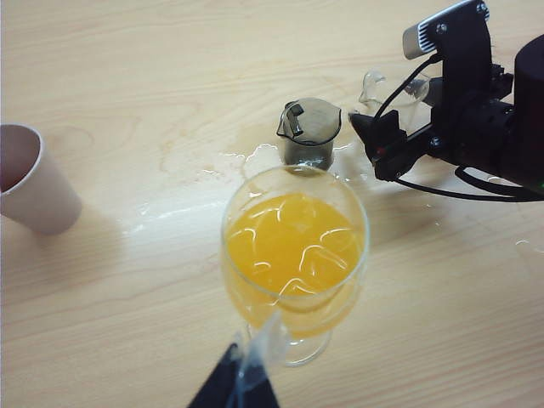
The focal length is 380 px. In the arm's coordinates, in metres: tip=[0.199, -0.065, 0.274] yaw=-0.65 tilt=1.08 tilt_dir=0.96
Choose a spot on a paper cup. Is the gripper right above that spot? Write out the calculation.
Paper cup: at (35, 178)
Going straight down, the gripper lands: below the image
Offset right in the image ≈ -0.202 m
Offset up in the image ≈ 0.165 m
Image right, in the arm's axes = (cos(yaw), sin(yaw)) = (cos(-0.65), sin(-0.65)) = (0.796, -0.605)
Image up, in the arm's axes = (-sin(yaw), cos(yaw)) = (0.605, 0.796)
Move = offset right × image right + offset up × image up = -0.202 × (0.796, -0.605) + 0.165 × (0.605, 0.796) = (-0.061, 0.254) m
New position = tip + move = (0.199, -0.065) + (-0.061, 0.254) = (0.138, 0.189) m
Length of the move = √((-0.061)² + 0.254²) = 0.261 m
Lined up (within 0.02 m)? 0.261 ≥ 0.02, so no
